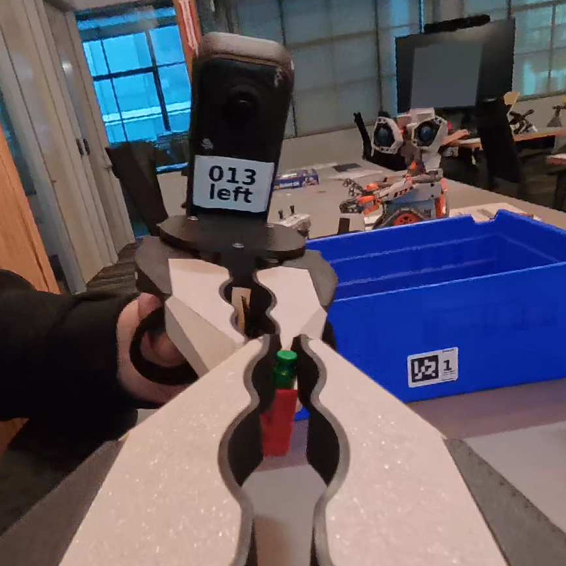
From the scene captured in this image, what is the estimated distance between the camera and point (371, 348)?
400 millimetres

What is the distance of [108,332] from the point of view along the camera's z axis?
38.0 cm

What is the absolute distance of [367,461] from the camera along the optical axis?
8.5 centimetres

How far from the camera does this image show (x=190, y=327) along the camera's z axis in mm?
188

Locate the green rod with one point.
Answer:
(285,366)
